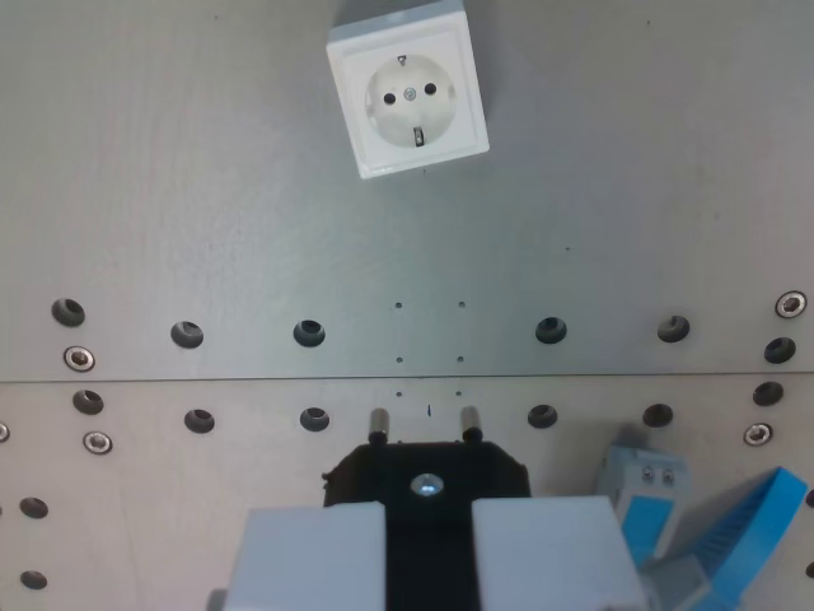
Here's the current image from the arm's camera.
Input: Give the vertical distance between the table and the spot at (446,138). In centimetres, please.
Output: 5.0
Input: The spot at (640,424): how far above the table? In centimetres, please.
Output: 0.0
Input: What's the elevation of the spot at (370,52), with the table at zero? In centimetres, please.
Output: 5.0
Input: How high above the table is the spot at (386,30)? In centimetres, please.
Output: 4.7
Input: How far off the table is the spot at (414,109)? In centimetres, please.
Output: 3.4
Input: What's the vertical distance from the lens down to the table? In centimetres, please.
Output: 39.0
